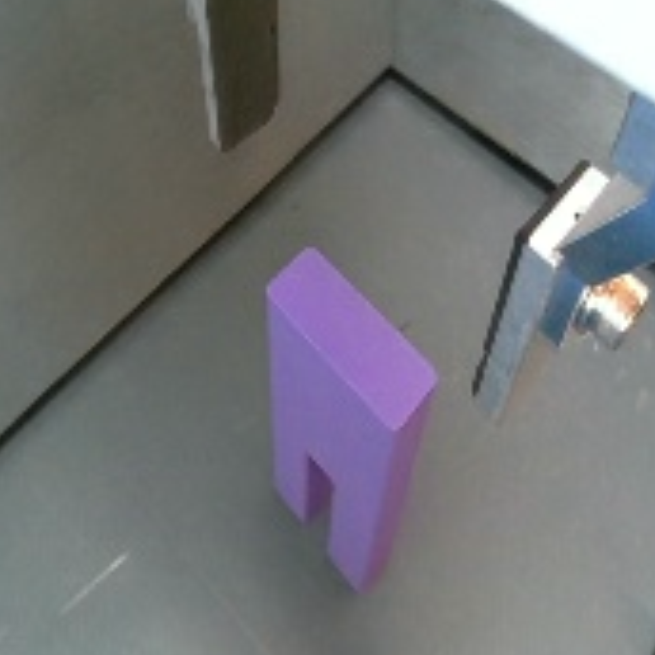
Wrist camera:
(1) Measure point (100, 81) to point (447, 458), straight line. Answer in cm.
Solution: 20.7
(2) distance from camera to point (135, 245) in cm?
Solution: 29.1
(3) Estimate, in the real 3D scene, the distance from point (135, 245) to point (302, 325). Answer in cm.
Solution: 14.7
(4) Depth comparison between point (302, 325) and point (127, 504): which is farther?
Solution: point (127, 504)
